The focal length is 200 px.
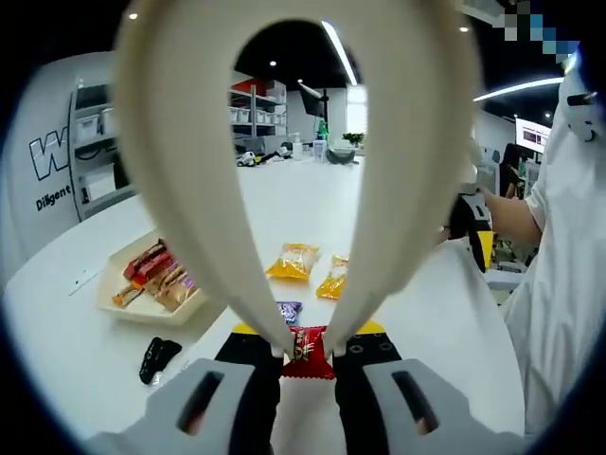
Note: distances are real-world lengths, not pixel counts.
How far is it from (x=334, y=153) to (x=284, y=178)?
501 mm

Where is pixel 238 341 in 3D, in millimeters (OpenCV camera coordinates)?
(-31, 52, 76)

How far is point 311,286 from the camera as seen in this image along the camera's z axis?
0.21 m

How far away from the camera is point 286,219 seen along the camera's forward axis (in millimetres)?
379

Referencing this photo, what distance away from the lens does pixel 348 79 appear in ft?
12.73

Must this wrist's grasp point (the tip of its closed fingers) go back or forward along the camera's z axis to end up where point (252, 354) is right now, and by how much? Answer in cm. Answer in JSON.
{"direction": "back", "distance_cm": 5.6}

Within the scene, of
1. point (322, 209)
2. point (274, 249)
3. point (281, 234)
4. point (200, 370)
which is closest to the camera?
point (200, 370)

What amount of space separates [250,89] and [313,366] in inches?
165.57

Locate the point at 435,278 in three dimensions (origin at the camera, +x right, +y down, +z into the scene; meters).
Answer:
(0.163, 0.065, 0.212)

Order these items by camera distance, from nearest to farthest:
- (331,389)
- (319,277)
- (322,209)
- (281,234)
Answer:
(331,389), (319,277), (281,234), (322,209)

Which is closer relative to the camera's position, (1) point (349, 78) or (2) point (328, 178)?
(2) point (328, 178)

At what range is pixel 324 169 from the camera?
3.034ft

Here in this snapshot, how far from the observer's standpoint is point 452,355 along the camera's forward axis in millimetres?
112

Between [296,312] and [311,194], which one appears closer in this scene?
[296,312]

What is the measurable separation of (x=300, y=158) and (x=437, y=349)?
1.30m

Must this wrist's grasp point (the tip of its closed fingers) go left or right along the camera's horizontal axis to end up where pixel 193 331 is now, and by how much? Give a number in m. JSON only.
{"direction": "left", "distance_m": 0.103}

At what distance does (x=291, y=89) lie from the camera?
3941 millimetres

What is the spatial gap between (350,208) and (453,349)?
1.163ft

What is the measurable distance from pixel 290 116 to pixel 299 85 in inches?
107.04

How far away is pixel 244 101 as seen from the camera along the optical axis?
294.4cm

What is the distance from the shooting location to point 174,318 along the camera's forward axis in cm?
13.1

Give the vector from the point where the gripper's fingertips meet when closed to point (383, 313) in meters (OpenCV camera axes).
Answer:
(0.076, 0.034, 0.048)

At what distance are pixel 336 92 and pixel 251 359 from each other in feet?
17.30

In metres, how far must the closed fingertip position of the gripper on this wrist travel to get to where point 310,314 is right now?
0.06

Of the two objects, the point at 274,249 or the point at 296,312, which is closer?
the point at 296,312

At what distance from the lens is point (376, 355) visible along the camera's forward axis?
6.3cm

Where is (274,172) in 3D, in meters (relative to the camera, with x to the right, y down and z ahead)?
(-0.147, -0.237, 0.851)
